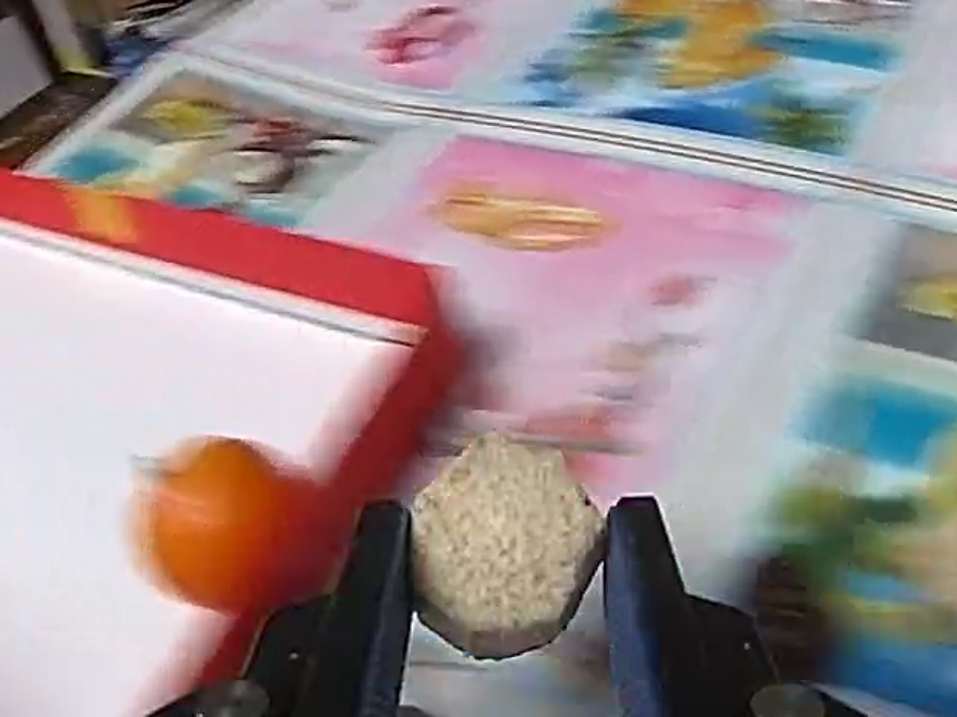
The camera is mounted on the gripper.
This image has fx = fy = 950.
width of the pale crumbly block @ <507, 538> in scene	2.6 cm
the pale crumbly block @ <507, 538> depth from viewpoint	11.4 cm
